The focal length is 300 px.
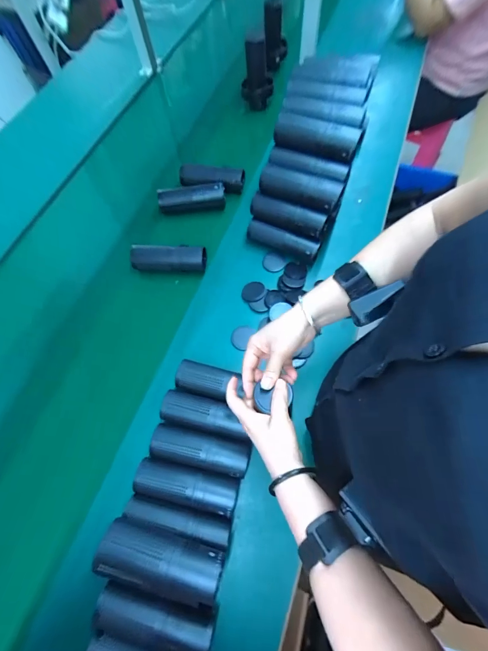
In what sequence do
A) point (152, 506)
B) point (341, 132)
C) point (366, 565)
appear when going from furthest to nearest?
point (341, 132), point (152, 506), point (366, 565)

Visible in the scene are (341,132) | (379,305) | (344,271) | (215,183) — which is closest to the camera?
(379,305)

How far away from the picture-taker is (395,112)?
101.9 cm

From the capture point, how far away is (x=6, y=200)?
1.347 m

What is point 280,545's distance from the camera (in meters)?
0.476

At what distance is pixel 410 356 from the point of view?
19.9 cm

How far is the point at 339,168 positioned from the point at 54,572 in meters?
0.906

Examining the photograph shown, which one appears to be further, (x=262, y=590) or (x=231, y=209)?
(x=231, y=209)

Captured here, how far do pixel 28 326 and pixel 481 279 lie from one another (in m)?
0.831

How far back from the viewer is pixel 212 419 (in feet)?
1.669

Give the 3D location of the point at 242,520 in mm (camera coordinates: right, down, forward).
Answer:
(-2, 314, 485)

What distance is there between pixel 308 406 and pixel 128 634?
1.393 feet

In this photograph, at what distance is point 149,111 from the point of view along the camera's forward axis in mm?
1230

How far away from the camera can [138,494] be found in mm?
474

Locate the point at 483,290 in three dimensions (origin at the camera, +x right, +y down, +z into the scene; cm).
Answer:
(14.3, -2.1, 18.0)

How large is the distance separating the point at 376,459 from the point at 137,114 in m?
1.524

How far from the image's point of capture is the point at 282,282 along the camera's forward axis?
653 millimetres

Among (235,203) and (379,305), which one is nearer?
(379,305)

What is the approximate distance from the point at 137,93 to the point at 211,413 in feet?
4.241

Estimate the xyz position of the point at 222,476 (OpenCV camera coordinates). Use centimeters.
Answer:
(-3.4, 24.0, 47.8)

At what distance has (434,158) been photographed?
1.595 meters

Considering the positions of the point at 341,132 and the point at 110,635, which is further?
the point at 341,132

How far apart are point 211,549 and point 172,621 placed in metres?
0.114
